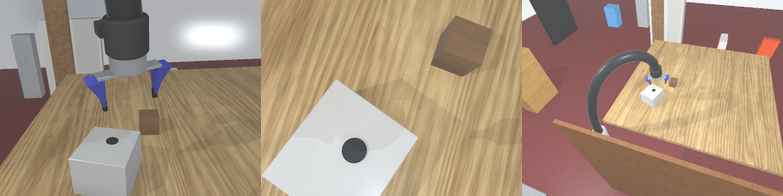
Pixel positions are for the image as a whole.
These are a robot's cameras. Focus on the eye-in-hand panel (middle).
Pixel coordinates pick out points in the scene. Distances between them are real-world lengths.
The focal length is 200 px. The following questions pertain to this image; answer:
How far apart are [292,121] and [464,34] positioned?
10.66 inches

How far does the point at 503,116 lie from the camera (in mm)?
320

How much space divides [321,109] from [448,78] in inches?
8.10

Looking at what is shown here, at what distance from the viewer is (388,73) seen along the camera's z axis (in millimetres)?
309

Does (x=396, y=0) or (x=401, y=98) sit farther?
(x=396, y=0)

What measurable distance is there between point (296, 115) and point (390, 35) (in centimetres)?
19.1

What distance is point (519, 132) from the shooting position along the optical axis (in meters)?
0.319

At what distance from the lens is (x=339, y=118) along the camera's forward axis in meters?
0.203

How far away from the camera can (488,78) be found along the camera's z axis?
1.076ft

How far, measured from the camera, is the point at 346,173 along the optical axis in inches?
7.67

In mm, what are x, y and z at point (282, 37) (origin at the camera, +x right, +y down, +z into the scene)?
(-168, -93, 297)

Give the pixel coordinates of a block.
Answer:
(461, 46)

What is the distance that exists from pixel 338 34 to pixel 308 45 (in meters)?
0.050

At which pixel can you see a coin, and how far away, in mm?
[354,150], 198 mm

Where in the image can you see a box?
(324, 164)

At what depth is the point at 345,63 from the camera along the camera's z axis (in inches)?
11.91

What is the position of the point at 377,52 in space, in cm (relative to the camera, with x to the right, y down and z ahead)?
(-2.3, -7.2, 31.2)

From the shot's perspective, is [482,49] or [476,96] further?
[476,96]

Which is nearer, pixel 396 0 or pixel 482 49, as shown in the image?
pixel 482 49

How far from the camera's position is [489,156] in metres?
0.305
